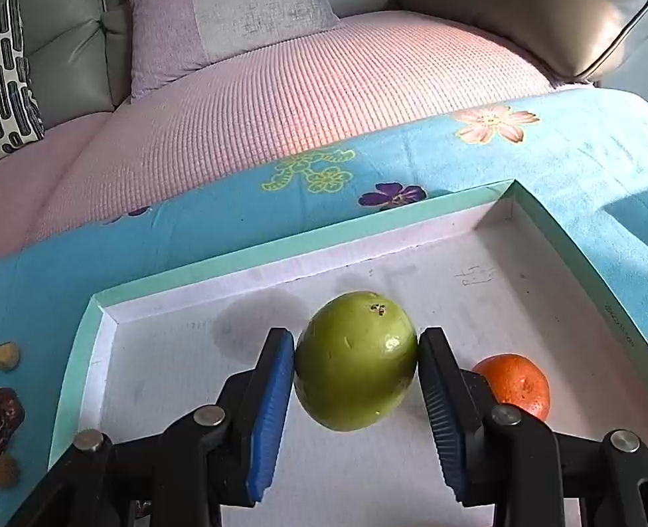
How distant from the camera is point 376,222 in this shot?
0.238 meters

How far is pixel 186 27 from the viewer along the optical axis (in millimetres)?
608

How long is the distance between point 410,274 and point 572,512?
159 millimetres

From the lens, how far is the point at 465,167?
29.2 cm

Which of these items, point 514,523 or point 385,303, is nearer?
point 514,523

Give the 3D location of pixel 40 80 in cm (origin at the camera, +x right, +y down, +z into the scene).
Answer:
(-70.2, -42.4, 73.8)

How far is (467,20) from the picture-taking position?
1.800 ft

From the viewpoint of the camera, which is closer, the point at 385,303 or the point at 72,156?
the point at 385,303

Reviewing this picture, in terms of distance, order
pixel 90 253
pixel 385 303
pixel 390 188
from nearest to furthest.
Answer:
pixel 385 303, pixel 390 188, pixel 90 253

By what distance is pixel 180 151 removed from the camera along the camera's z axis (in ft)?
1.433

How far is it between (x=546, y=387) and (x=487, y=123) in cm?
26.5

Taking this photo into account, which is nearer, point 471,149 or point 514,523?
point 514,523

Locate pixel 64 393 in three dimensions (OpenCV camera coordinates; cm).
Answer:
(-15.2, 7.8, 19.4)

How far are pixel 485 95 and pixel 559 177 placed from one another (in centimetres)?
19.6

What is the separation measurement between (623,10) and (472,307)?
45.1 centimetres

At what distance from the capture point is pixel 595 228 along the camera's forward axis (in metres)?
0.217

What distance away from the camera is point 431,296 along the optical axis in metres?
0.222

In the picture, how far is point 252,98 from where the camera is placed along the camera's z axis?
1.526 ft

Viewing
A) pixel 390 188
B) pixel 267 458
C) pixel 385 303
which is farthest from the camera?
pixel 390 188

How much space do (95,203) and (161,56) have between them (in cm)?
35.9

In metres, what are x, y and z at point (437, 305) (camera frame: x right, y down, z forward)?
(0.062, 0.023, 0.217)

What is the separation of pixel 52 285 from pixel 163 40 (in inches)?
20.32

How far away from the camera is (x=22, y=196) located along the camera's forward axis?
1.781 ft
